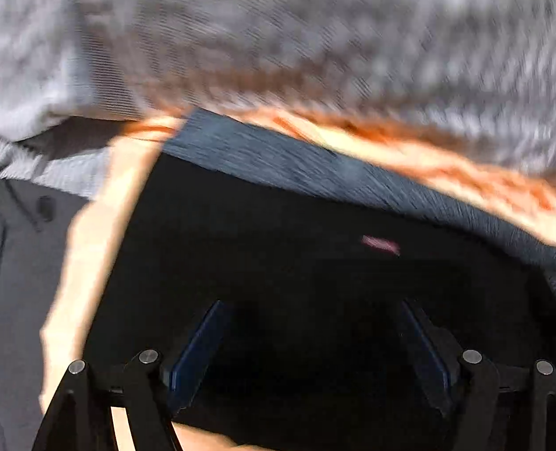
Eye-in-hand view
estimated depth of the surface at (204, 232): 18 cm.
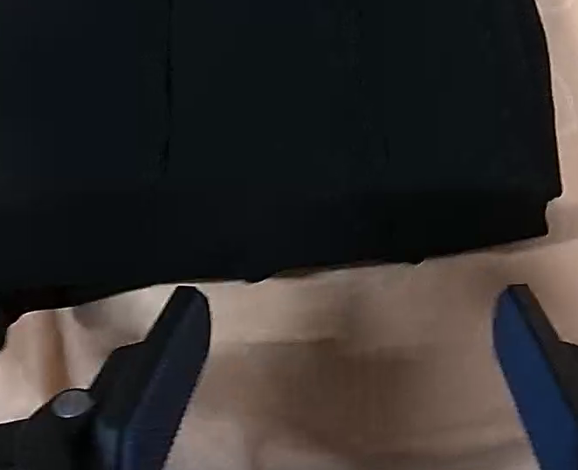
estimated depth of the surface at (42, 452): 8 cm.
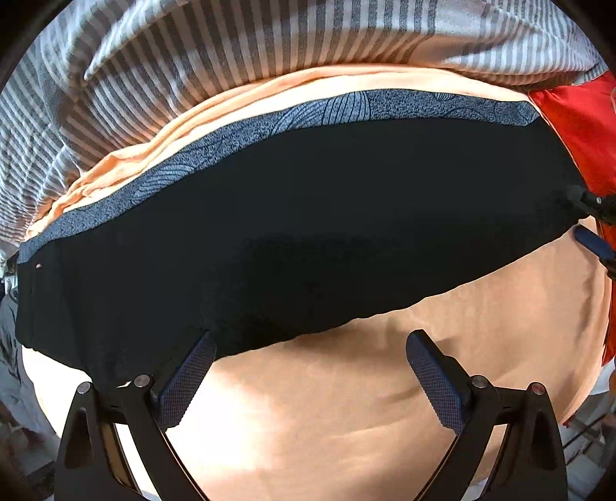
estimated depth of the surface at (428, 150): 16 cm.
